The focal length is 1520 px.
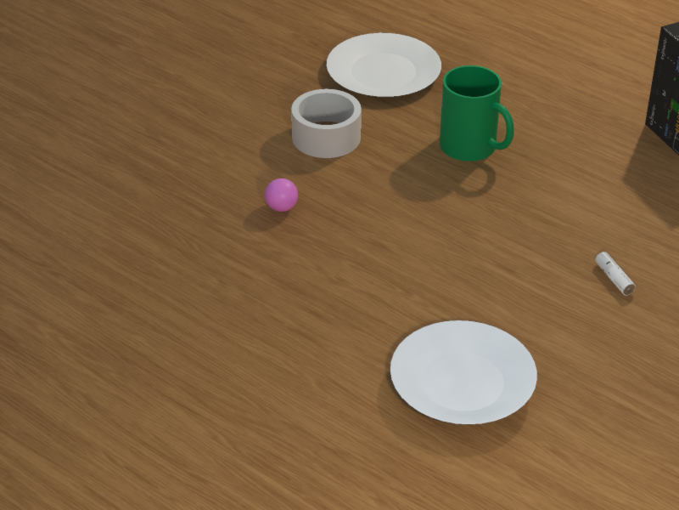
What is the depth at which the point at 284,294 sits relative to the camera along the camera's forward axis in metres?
1.850

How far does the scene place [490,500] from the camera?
1.606 meters

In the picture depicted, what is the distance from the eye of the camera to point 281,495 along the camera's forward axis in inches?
63.37

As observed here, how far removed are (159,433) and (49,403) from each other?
0.136 m

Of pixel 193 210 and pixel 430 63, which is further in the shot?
pixel 430 63

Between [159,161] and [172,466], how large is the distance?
1.799 feet

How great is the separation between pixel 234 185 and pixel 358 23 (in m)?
0.437

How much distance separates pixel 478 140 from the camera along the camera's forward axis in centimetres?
203.6

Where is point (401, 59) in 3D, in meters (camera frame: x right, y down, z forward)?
(0.090, -0.286, 2.237)

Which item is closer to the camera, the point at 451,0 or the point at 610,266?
the point at 610,266

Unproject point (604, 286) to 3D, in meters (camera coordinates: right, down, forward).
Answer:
(0.325, 0.039, 1.864)

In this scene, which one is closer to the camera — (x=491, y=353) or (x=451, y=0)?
(x=491, y=353)

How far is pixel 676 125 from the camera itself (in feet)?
6.729

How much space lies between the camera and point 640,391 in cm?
172.8

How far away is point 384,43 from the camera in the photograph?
225.8 cm

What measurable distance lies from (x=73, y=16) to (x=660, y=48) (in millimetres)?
893

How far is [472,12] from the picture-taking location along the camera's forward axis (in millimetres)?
2346
